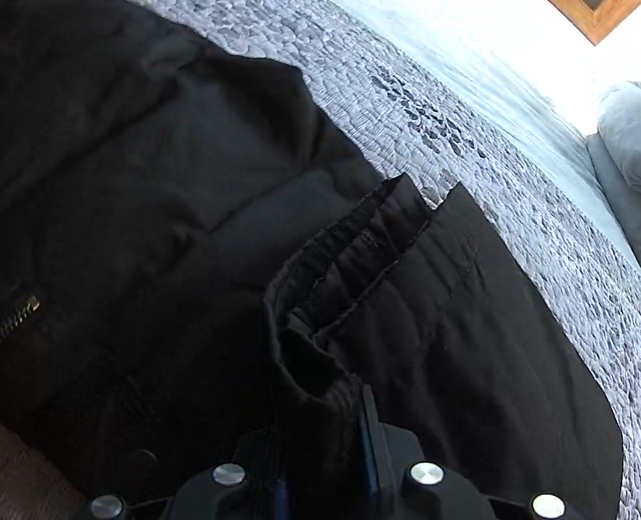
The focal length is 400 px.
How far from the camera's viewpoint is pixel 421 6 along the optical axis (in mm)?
984

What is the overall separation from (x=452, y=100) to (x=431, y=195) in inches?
13.64

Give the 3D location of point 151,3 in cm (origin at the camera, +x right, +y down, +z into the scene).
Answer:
(-16.4, -25.7, 30.9)

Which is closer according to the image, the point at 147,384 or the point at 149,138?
the point at 147,384

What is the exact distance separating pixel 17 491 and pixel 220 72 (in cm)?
23.6

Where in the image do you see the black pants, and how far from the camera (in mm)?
(75, 187), 137 mm

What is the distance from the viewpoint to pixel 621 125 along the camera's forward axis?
0.85 meters

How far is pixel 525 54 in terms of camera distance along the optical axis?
161.4 centimetres

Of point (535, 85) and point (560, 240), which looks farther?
point (535, 85)

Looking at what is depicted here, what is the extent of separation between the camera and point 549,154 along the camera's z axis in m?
0.75

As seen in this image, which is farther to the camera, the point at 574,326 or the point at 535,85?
the point at 535,85

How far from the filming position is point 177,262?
14.5 centimetres

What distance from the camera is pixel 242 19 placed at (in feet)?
1.25

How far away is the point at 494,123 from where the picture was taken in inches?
25.95

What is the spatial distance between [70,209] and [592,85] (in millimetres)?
2215

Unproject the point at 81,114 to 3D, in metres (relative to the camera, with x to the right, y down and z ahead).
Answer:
(-0.108, -0.069, 0.150)

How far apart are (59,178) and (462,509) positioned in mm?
172

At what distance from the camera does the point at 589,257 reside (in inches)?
20.45
